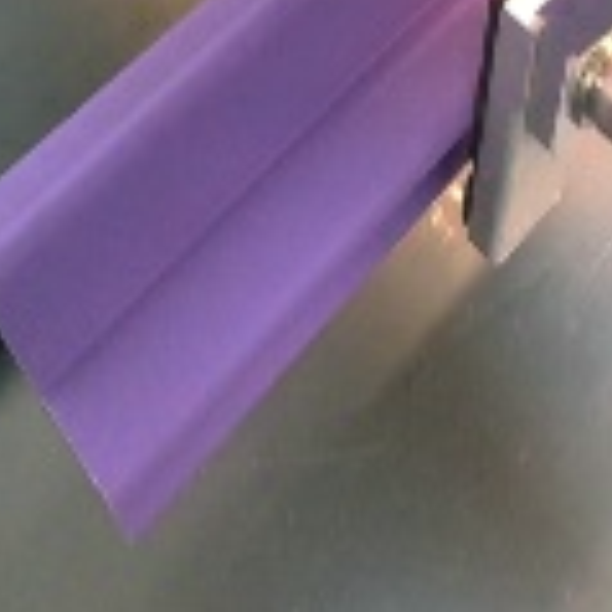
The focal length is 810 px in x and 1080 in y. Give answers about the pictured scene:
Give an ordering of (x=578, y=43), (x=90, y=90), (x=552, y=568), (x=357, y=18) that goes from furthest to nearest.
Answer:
1. (x=90, y=90)
2. (x=552, y=568)
3. (x=357, y=18)
4. (x=578, y=43)

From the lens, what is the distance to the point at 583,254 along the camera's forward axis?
189mm

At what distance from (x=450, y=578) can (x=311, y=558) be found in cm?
2.8

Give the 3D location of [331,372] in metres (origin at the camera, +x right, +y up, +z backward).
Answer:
(0.006, -0.011, -0.179)

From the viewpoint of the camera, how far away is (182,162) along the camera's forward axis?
116 mm

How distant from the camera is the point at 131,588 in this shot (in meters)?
0.161

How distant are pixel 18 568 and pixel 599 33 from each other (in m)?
0.130

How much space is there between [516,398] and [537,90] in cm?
7.3

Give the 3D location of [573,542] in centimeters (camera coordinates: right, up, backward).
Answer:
(5.4, -3.6, -16.1)

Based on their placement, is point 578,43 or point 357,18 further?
point 357,18

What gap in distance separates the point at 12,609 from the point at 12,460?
2.4cm

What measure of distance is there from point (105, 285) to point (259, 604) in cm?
6.6

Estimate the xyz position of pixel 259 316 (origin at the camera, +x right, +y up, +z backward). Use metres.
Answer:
(-0.007, -0.001, -0.119)

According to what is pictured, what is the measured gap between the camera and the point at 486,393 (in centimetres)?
17.5

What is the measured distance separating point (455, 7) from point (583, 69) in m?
0.035

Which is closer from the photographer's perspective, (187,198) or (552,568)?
(187,198)

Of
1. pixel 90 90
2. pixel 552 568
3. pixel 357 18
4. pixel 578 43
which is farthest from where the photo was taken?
pixel 90 90

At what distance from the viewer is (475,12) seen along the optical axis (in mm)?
141

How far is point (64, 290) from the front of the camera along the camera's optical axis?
0.111 meters

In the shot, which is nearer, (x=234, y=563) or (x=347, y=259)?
(x=347, y=259)

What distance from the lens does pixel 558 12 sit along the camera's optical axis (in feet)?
0.354

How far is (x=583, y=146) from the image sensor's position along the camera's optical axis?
0.663 ft

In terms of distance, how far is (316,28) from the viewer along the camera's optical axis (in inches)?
4.89
